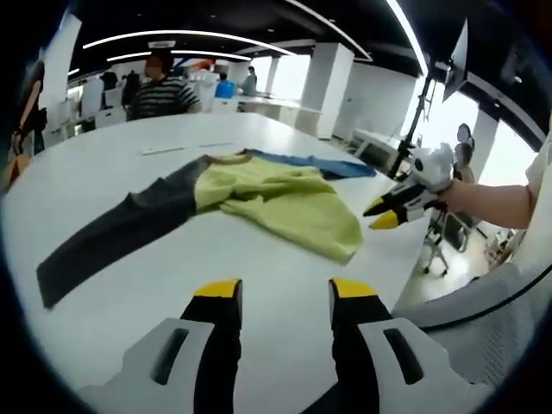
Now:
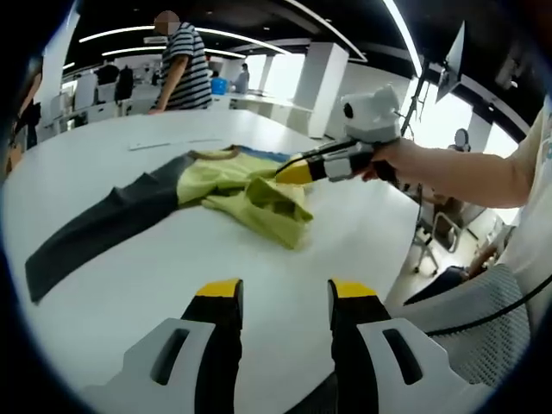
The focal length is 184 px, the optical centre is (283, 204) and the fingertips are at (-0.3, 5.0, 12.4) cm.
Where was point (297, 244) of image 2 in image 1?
[315, 246]
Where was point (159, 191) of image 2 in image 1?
[176, 196]
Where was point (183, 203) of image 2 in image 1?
[201, 208]
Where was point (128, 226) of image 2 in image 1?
[146, 231]
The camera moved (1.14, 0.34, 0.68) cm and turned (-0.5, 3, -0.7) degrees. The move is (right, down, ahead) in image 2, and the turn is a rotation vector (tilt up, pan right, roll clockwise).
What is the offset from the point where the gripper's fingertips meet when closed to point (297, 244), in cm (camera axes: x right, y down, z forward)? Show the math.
Match in image 1: (315, 246)
Lens distortion: small
Corrected for the turn = (315, 246) rotated by (0.5, -3, 0.7) degrees = (305, 244)
Parallax in x = 305 - 297 = 8 px, too small to triangulate
Depth ~ 23.2 cm
Right of the camera = (x - centre x) * depth / focal length = (297 - 283) * 23.2 / 184 = 1.8 cm
Down from the camera = (y - centre y) * depth / focal length = (244 - 204) * 23.2 / 184 = 5.0 cm
From the fingertips = (right, down, depth) - fingertips = (1.8, 5.0, 23.2) - (-0.3, 5.0, 12.4) = (2.1, 0.0, 10.8) cm
Would the fingertips close on that exact spot? no
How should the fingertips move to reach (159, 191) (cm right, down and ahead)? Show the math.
Match in image 1: (176, 196)
Lens distortion: too large to triangulate
Depth ~ 23.4 cm
Right of the camera ~ -19.0 cm
Down from the camera ~ -2.0 cm
From the fingertips = (right, down, depth) - fingertips = (-19.0, -2.0, 23.4) - (-0.3, 5.0, 12.4) = (-18.7, -7.0, 11.0) cm
Would the fingertips close on that exact spot? no
